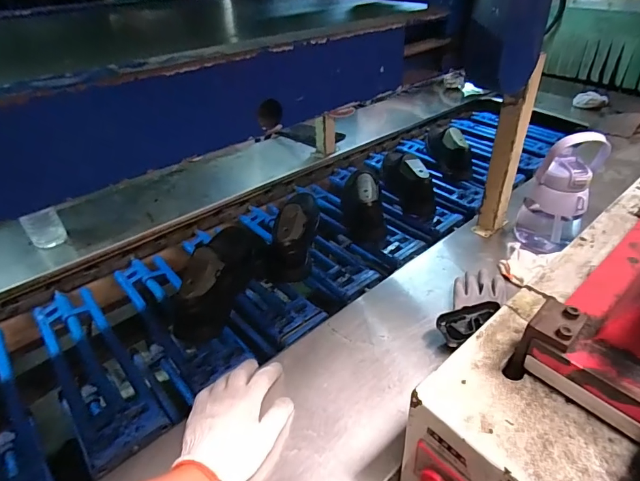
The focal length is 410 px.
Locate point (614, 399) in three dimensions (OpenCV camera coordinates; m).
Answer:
(0.233, 0.126, 0.307)

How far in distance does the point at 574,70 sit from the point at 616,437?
6.182ft

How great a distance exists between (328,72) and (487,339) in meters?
0.320

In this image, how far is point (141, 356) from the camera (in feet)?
2.950

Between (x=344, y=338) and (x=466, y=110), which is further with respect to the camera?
(x=466, y=110)

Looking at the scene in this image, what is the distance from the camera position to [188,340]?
65.0 centimetres

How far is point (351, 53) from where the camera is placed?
1.409 feet

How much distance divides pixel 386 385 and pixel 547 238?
473mm

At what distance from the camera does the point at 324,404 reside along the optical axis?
0.530 metres

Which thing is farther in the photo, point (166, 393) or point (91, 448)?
point (166, 393)

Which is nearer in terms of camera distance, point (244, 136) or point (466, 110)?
point (244, 136)

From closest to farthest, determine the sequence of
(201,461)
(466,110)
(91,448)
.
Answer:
(201,461) → (91,448) → (466,110)

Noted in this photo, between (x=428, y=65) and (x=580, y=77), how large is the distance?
5.309 ft

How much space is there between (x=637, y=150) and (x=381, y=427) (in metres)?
1.144

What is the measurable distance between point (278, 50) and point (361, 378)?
1.373 ft

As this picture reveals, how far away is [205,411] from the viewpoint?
494 millimetres

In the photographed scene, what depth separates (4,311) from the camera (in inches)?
29.89

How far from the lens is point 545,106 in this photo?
4.900 ft

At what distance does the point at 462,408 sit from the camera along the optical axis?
0.346 metres

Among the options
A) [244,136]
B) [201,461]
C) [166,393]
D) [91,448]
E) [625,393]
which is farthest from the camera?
[166,393]

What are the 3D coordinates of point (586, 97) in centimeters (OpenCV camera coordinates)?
(94.1, -50.3, 137.2)

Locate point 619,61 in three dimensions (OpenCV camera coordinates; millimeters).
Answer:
(1217, -724, 1569)

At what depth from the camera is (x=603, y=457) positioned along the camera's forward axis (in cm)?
30.5
